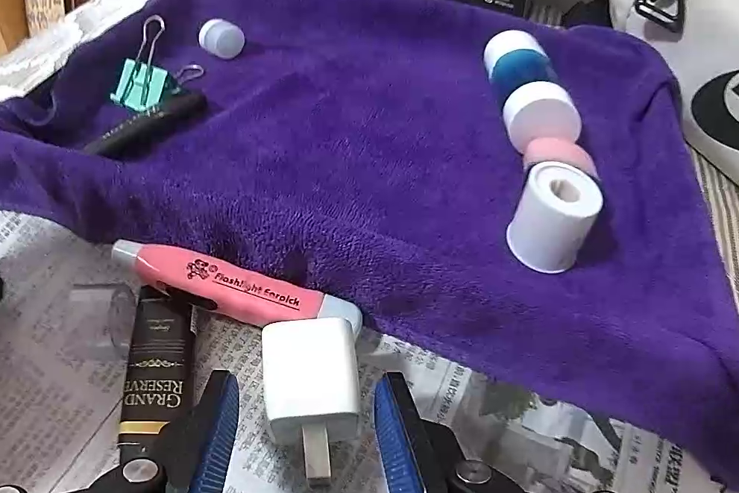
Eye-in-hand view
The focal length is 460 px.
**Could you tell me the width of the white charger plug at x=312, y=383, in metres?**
Something like 0.025 m.

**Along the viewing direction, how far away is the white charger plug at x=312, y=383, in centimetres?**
Somewhere near 11.6 cm.

